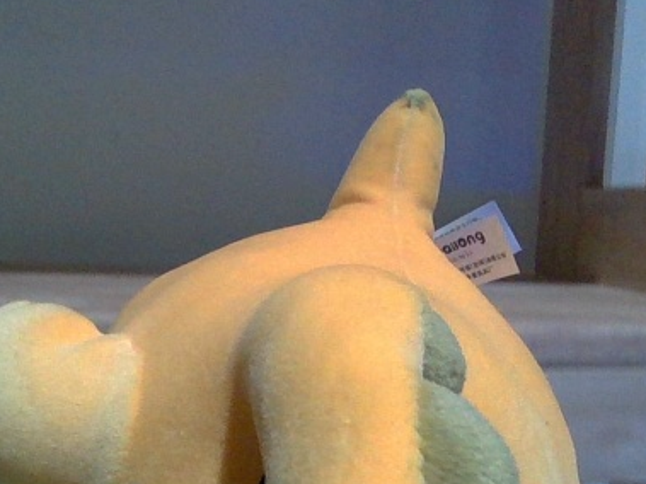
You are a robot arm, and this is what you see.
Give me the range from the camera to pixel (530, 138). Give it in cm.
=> 65.5 cm
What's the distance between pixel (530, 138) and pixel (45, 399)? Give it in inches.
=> 23.5 in
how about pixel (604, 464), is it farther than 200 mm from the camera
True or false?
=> true
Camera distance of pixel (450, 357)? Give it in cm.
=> 8.4 cm
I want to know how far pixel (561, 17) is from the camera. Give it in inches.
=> 24.8 in
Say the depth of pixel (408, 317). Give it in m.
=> 0.079 m
